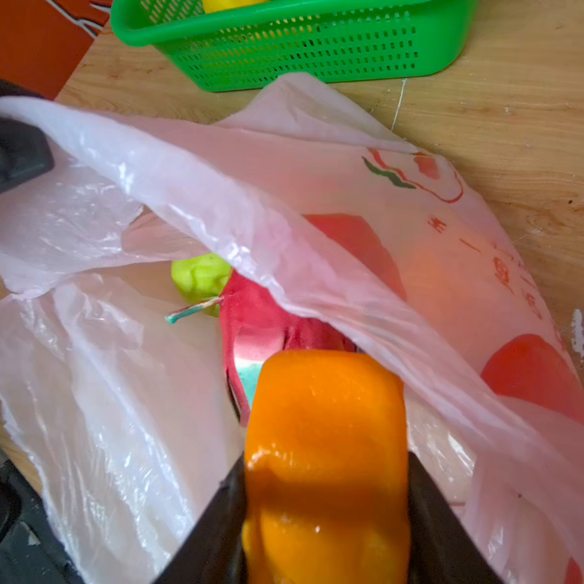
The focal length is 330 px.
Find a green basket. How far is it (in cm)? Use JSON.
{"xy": [339, 39], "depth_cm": 27.4}
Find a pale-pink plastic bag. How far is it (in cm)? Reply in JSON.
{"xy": [108, 386], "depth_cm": 18.4}
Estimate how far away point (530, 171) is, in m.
0.25
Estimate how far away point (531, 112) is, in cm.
26.4
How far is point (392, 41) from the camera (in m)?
0.27
